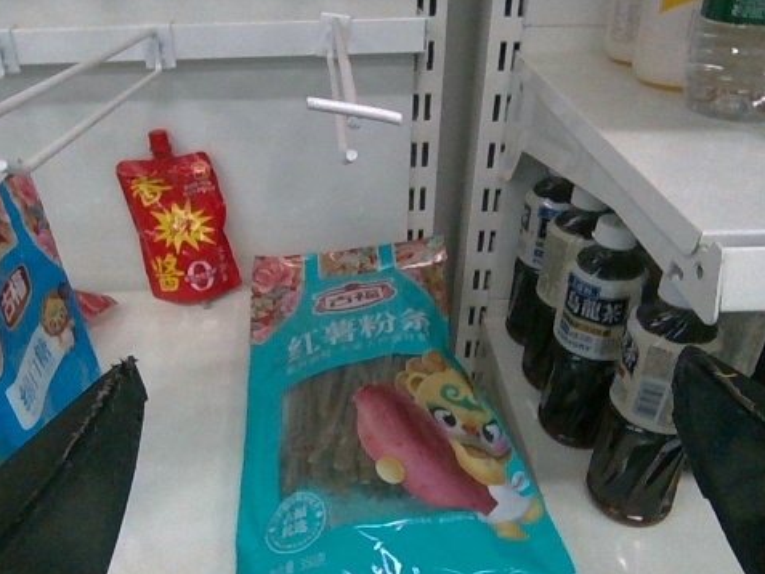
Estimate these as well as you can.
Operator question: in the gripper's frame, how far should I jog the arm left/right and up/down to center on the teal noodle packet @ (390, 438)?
2.4 centimetres to the right, then 26.8 centimetres down.
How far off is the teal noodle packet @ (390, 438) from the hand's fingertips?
35.8 centimetres.
